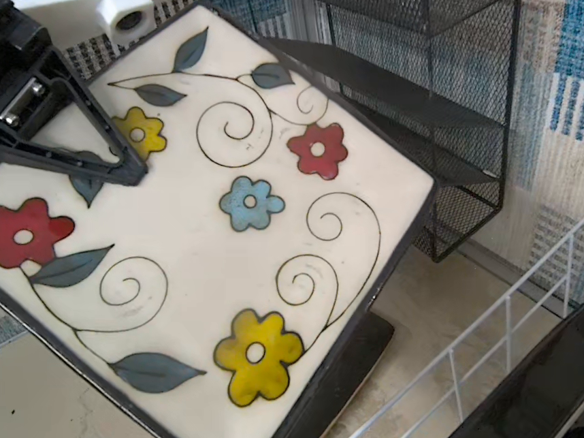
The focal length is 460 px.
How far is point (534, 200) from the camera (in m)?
0.578
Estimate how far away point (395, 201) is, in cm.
30.9
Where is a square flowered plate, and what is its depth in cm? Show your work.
Pixel: (195, 285)
Endpoints: (75, 368), (311, 82)
Apparent size = sqrt((311 - 75)^2 + (368 - 82)^2) = 371 px
Actual size ≈ 21.8 cm
Depth = focal length * actual size / apparent size = 460 * 21.8 / 371 = 27.0 cm
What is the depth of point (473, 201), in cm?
61.2
